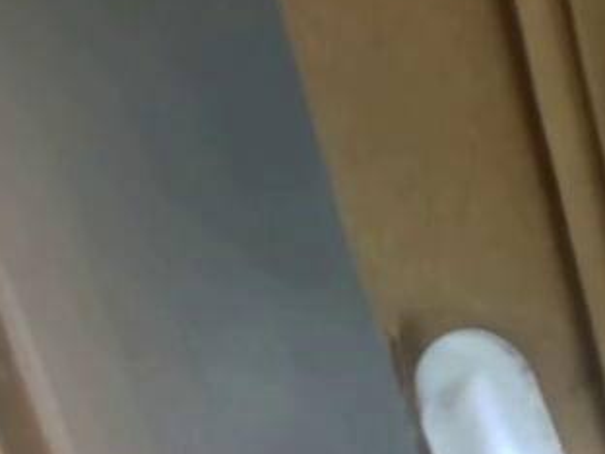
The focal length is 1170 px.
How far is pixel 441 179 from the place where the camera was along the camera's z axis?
125mm

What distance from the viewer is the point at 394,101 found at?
126 mm

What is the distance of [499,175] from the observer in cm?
12.3

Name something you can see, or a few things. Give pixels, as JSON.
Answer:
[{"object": "grey window", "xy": [150, 311]}]

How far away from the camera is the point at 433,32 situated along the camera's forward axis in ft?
0.40

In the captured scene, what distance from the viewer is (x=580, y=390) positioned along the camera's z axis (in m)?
0.12

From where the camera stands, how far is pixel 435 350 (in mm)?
128

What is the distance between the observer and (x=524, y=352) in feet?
0.41

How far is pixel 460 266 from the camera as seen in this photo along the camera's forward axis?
126 millimetres

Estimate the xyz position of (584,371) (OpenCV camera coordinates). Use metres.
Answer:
(0.030, 0.015, 0.123)

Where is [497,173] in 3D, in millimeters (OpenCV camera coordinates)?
(20, -6, 123)
